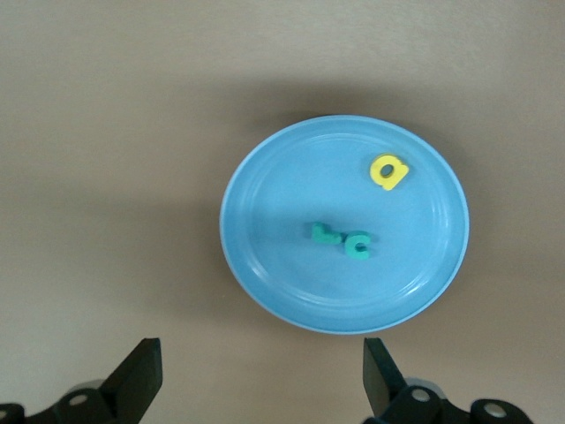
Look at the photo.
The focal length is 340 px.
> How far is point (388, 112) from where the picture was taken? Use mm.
256 millimeters from the camera.
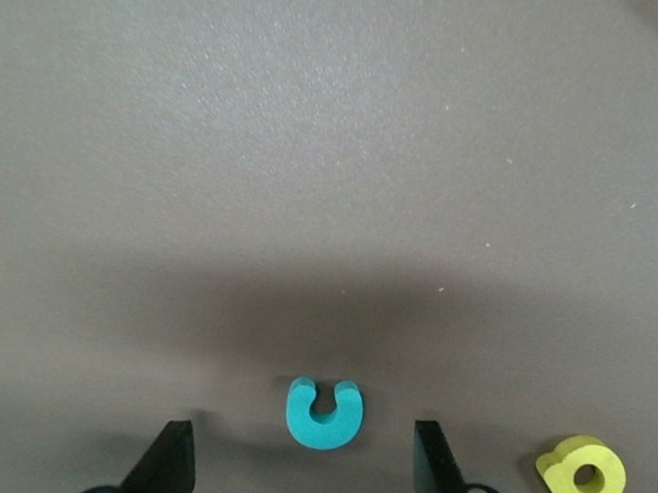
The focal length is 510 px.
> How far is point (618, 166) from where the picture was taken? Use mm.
161 millimeters from the camera.
